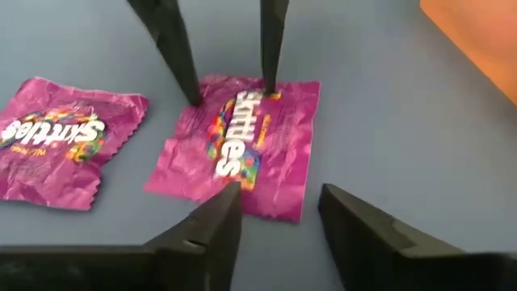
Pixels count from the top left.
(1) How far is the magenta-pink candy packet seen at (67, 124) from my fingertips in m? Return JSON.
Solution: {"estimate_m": 0.118}
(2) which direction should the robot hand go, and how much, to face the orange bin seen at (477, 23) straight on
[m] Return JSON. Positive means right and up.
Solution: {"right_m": 0.110, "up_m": 0.069}
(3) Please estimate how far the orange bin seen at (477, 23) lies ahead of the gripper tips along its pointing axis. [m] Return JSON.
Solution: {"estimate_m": 0.065}
